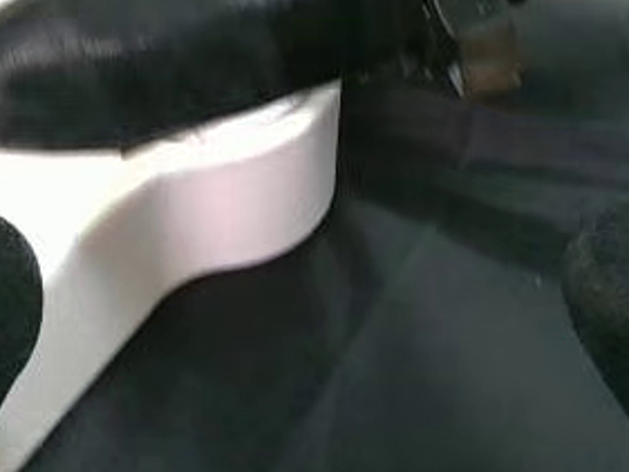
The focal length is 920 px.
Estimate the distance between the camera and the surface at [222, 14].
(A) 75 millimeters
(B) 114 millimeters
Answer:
B
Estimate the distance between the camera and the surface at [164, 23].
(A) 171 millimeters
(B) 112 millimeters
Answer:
B
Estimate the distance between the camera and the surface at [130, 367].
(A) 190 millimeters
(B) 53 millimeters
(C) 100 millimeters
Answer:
A
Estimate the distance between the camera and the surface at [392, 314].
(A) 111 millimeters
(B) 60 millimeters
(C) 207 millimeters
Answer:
C
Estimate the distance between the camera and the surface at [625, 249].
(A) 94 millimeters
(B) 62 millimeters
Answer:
A
